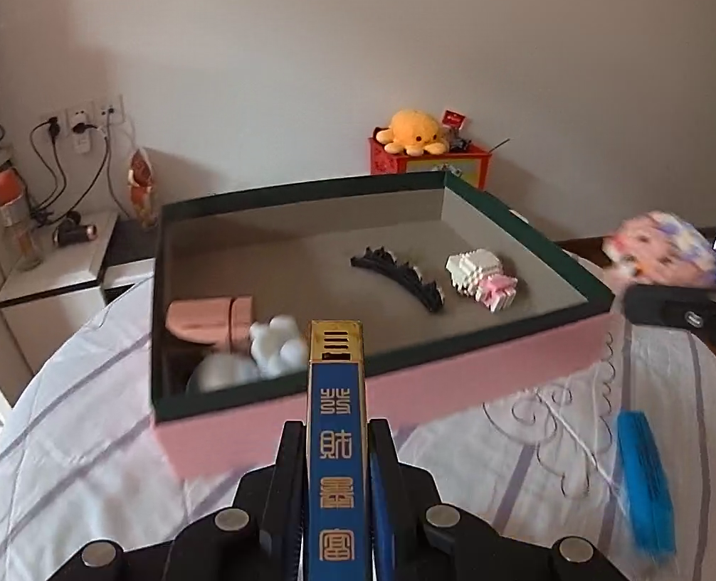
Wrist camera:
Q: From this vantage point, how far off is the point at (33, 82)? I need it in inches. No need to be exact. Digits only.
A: 34
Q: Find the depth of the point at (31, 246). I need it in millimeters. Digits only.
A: 877
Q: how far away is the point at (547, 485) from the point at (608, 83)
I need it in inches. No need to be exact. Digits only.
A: 75
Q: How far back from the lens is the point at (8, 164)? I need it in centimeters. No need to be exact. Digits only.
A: 93
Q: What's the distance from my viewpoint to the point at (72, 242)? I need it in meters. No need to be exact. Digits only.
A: 0.98
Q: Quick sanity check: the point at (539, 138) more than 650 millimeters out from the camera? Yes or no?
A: yes
